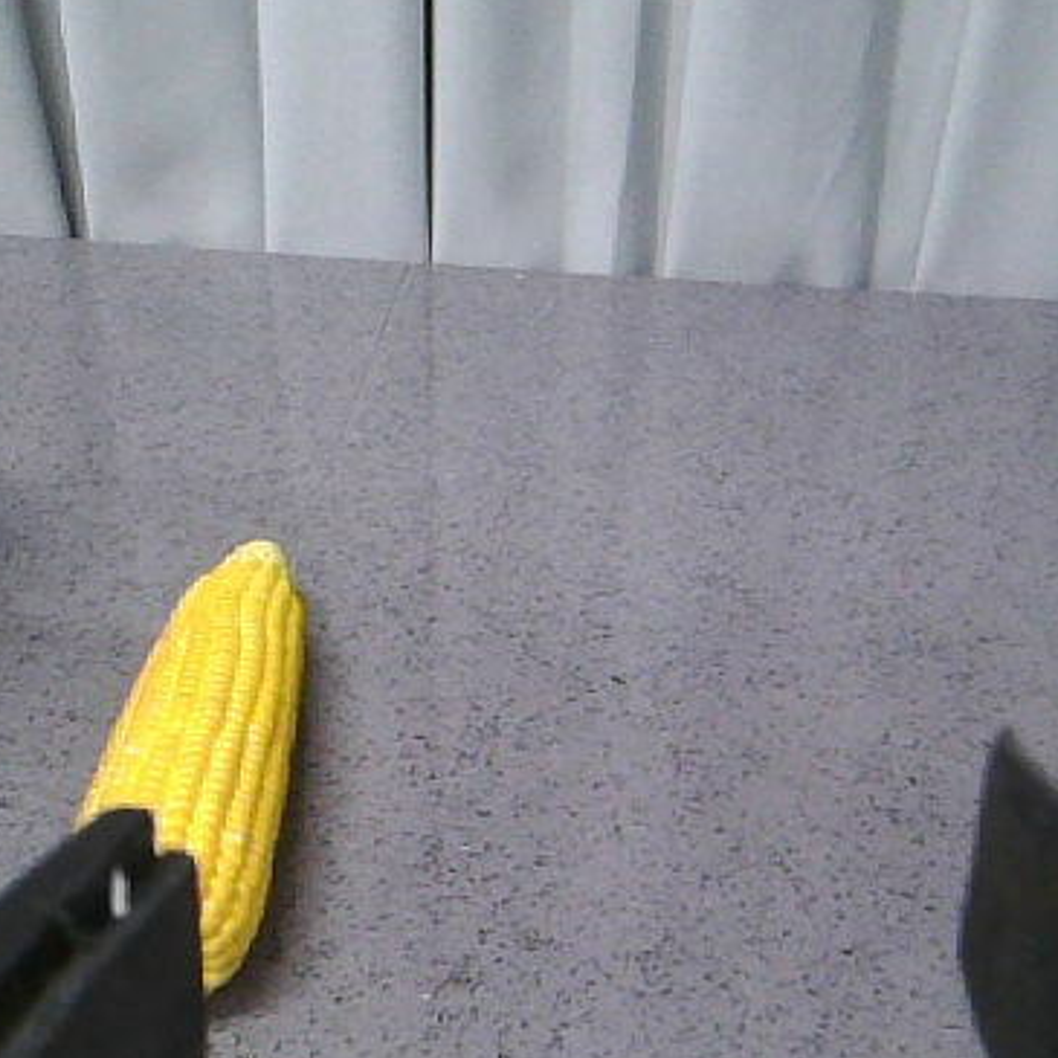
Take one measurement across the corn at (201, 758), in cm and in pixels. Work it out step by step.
Real size ~ 4.8 cm
Opposite edges: (107, 742), (287, 774)
Size in pixels = sqrt((287 - 107)**2 + (774 - 742)**2) = 183 px
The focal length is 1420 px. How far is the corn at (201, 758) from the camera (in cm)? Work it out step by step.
Depth = focal length * real size / size in pixels = 1420 * 4.8 / 183 = 37.2 cm
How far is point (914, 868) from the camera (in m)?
0.414
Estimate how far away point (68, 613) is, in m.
0.500
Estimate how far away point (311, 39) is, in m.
0.716
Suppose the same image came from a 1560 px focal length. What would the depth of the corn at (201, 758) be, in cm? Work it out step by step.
Depth = focal length * real size / size in pixels = 1560 * 4.8 / 183 = 40.9 cm
